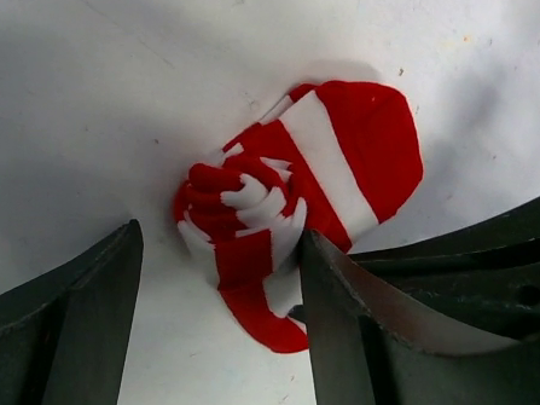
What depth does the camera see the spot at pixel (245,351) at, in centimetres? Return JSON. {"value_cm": 22.0}
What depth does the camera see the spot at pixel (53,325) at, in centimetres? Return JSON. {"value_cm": 7.9}
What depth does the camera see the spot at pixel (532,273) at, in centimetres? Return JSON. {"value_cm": 16.2}
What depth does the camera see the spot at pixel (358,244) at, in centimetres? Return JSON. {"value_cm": 23.6}
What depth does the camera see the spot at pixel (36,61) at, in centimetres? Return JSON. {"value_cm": 11.0}
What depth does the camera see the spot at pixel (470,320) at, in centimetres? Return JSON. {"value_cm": 17.0}
